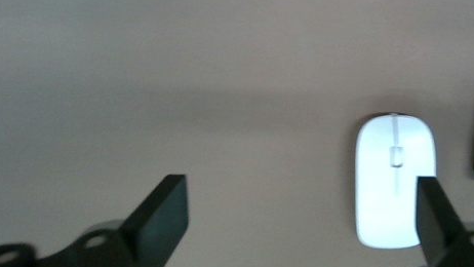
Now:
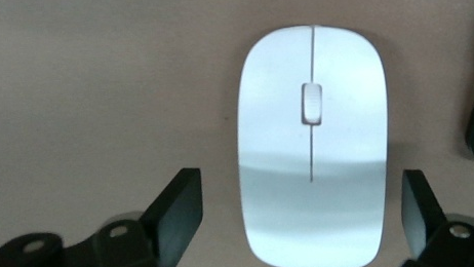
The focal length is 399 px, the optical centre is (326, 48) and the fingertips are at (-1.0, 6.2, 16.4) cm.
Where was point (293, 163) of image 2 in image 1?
[386, 188]
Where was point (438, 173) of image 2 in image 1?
[458, 188]
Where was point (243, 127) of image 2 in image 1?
[359, 169]
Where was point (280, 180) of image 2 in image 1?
[379, 196]
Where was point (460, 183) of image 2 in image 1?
[471, 194]
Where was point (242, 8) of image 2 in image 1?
[353, 105]
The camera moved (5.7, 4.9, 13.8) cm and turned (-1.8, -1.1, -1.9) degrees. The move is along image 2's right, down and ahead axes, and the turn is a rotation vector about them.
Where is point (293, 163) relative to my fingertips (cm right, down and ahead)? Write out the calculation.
Match in image 1: (386, 188)
Lens distortion: small
With the camera's turn undone = (386, 188) rotated by (1.8, 1.1, 1.9) degrees = (389, 176)
Disparity in x = 389 − 293 = 96 px
Pixels from centre = 389 − 326 = 63 px
Depth = (focal length × move right − pixels from centre × move ahead) / disparity = (399 × 5.7 − 63 × 13.8) / 96 = (2274.3 − 869.4) / 96 = 1404.9 / 96 = 14.6 cm
Right of the camera = (x − centre x) × depth / focal length = (293 − 326) × 14.6 / 399 = -1.2 cm
Down from the camera = (y − centre y) × depth / focal length = (163 − 48) × 14.6 / 399 = 4.2 cm
Offset = (right, down, depth) − fingertips = (-1.2, 4.2, 14.6) − (-1.0, 6.2, 16.4) = (-0.2, -2.0, -1.8) cm
Between the fingers? no
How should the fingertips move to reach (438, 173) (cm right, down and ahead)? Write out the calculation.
Match in image 1: (458, 188)
Lens distortion: small
With the camera's turn undone = (458, 188) rotated by (1.8, 1.1, 1.9) degrees = (461, 179)
Disparity in x = 461 − 438 = 23 px
Pixels from centre = 461 − 326 = 135 px
Depth = (focal length × move right − pixels from centre × move ahead) / disparity = (399 × 5.7 − 135 × 13.8) / 23 = (2274.3 − 1863) / 23 = 411.3 / 23 = 17.9 cm
Right of the camera = (x − centre x) × depth / focal length = (438 − 326) × 17.9 / 399 = 5.0 cm
Down from the camera = (y − centre y) × depth / focal length = (173 − 48) × 17.9 / 399 = 5.6 cm
Offset = (right, down, depth) − fingertips = (5.0, 5.6, 17.9) − (-1.0, 6.2, 16.4) = (6.0, -0.6, 1.5) cm
Between the fingers? no
